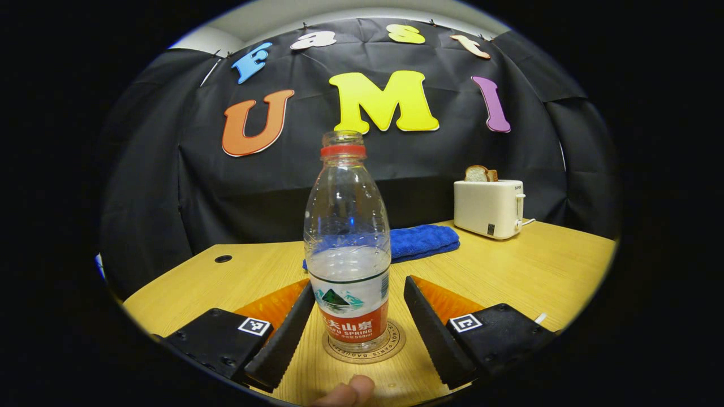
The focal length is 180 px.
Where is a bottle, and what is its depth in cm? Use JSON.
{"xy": [348, 255], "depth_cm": 10.0}
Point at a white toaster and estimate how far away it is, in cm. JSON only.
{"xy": [488, 201], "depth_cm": 34.1}
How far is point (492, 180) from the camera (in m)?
0.370
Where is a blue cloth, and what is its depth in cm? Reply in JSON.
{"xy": [423, 241], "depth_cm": 33.4}
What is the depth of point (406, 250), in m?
0.315
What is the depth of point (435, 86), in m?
0.470
